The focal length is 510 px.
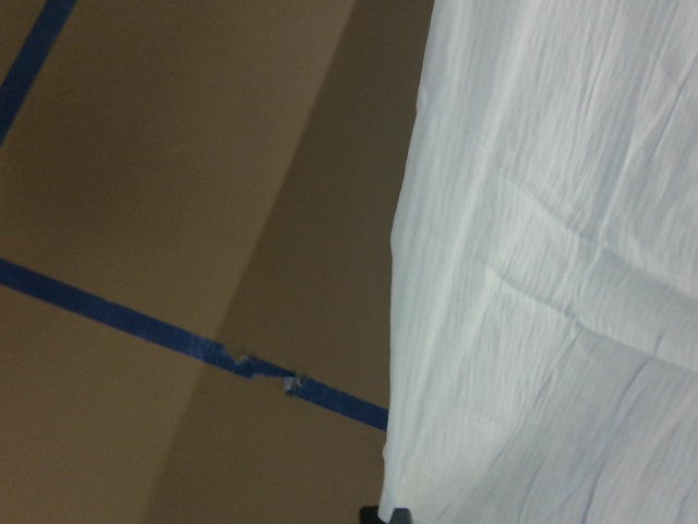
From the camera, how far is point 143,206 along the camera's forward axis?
8.51 inches

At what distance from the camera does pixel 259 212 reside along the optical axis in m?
0.227

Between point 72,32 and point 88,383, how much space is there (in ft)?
0.480

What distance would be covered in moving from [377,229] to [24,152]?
0.499ft

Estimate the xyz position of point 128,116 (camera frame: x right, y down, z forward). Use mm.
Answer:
(-94, -63, 215)

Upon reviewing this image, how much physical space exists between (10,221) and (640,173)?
296mm

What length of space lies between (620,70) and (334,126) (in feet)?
0.504

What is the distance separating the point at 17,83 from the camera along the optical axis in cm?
20.5

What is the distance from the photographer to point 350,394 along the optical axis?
9.27 inches

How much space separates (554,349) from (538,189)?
78mm

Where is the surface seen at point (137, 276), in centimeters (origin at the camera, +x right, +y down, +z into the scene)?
(-9.0, 0.5, 21.6)

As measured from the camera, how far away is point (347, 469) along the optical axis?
0.235 meters

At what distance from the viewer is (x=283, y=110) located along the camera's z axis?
0.753 feet

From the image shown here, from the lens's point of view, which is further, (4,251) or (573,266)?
(573,266)

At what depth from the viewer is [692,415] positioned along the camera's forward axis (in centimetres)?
26.7

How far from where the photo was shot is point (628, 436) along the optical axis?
0.261 metres

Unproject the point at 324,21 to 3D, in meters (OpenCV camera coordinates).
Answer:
(-0.012, -0.112, 0.234)

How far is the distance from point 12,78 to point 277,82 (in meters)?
0.107

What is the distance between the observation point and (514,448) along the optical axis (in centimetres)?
23.8

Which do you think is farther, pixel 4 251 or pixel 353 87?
pixel 353 87

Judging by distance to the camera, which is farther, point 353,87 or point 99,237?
point 353,87
